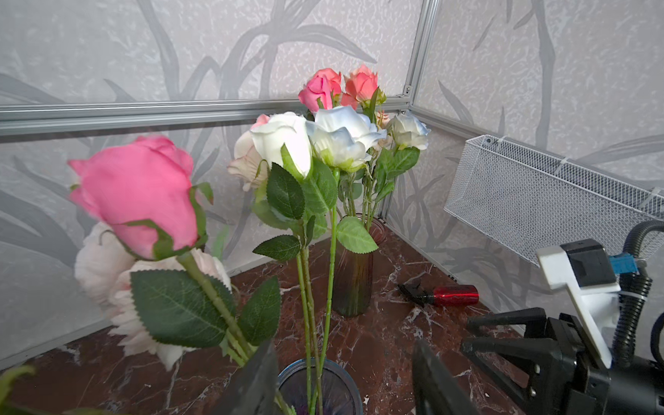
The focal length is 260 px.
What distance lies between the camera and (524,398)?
218mm

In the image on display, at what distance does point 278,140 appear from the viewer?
0.221 meters

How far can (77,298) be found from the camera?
1.712 feet

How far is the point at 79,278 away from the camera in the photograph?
188mm

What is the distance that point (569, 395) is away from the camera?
0.193 metres

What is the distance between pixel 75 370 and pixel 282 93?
620mm

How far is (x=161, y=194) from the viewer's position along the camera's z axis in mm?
129

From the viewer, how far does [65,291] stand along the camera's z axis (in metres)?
0.505

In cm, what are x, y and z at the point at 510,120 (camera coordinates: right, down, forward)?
(42.5, -19.4, 59.1)

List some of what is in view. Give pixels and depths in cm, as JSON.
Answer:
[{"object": "pink rose", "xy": [137, 194], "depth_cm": 12.3}, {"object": "purple vase", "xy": [345, 400], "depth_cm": 28.3}]

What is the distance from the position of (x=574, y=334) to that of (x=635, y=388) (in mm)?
45

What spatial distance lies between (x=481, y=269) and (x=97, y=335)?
36.42 inches

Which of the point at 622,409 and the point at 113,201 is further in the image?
the point at 622,409

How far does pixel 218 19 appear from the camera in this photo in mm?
448

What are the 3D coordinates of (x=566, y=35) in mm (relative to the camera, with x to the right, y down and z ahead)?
(460, -316, 482)

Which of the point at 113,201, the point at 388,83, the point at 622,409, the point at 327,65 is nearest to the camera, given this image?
the point at 113,201

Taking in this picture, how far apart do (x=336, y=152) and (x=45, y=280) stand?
591 mm

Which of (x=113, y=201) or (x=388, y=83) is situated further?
(x=388, y=83)
